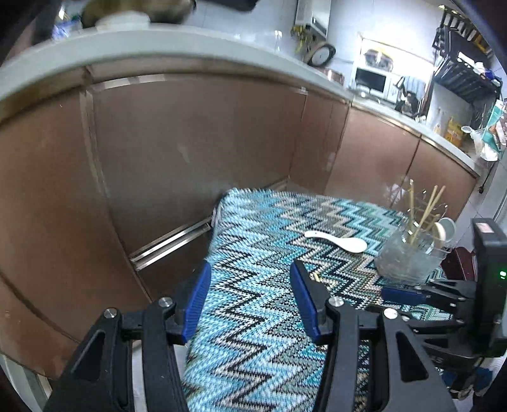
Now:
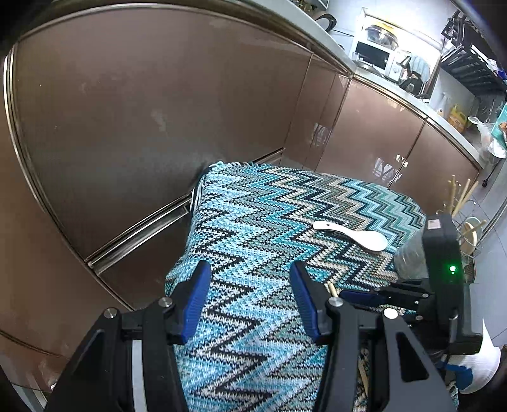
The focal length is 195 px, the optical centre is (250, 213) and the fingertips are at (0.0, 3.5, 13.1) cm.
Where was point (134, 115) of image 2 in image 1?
[163, 152]
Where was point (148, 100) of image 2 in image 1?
[173, 141]
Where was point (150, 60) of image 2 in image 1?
[172, 114]
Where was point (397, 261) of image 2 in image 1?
[376, 261]
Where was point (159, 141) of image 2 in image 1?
[185, 171]
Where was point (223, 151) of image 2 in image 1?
[237, 180]
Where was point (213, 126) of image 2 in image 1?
[229, 161]
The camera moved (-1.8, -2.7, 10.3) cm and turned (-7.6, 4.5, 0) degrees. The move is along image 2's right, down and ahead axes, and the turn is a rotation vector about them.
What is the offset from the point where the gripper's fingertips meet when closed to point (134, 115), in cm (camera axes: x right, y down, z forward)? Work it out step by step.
Same point in image 1: (163, 152)
Lens distortion: too large to triangulate
Depth ≈ 16.7 cm
Right of the camera ≈ -12.9 cm
Down from the camera ≈ -10.9 cm
Offset = (right, down, depth) - fingertips = (-12.9, -10.9, 16.7) - (0.0, 3.5, 13.1) = (-12.9, -14.4, 3.6) cm
Would closing now pinch that exact spot? no
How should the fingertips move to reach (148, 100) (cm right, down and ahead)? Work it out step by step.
Same point in image 1: (173, 141)
Lens distortion: too large to triangulate
Depth ≈ 17.1 cm
Right of the camera ≈ -11.6 cm
Down from the camera ≈ -12.7 cm
Offset = (right, down, depth) - fingertips = (-11.6, -12.7, 17.1) - (0.0, 3.5, 13.1) = (-11.6, -16.2, 4.0) cm
Would closing now pinch that exact spot? no
